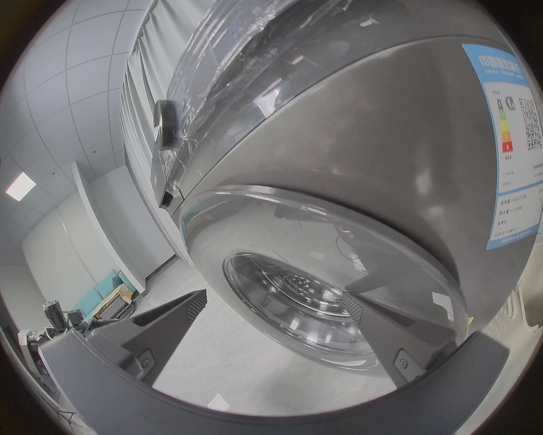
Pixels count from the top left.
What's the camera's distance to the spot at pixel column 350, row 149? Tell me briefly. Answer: About 5.7 cm from the camera.
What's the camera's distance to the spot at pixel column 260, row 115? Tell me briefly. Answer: About 6.9 cm from the camera.
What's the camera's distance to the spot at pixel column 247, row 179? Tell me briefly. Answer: About 9.7 cm from the camera.
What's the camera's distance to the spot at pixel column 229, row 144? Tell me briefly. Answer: About 9.1 cm from the camera.
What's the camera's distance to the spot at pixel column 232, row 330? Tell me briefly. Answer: About 77.1 cm from the camera.
